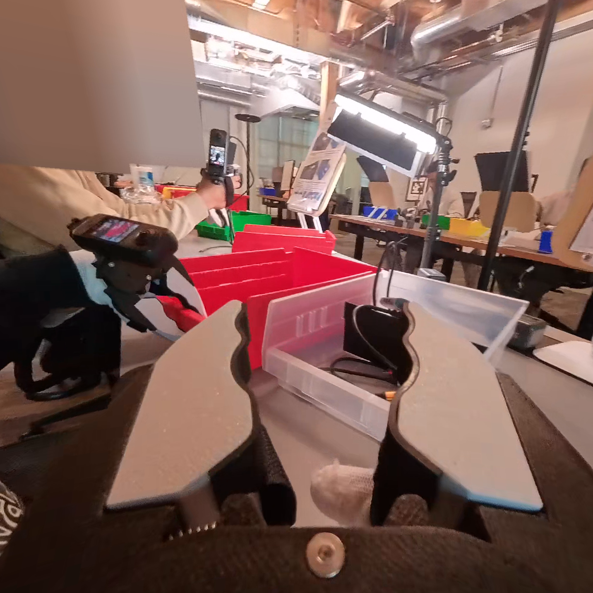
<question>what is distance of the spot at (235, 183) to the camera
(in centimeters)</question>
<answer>97 cm</answer>
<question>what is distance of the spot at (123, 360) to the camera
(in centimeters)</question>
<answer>43 cm</answer>
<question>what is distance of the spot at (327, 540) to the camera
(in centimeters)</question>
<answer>5 cm</answer>
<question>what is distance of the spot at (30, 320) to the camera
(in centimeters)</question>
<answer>40 cm</answer>
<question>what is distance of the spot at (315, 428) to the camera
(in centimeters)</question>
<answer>32 cm</answer>
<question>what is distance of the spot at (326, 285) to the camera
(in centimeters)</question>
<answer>45 cm</answer>
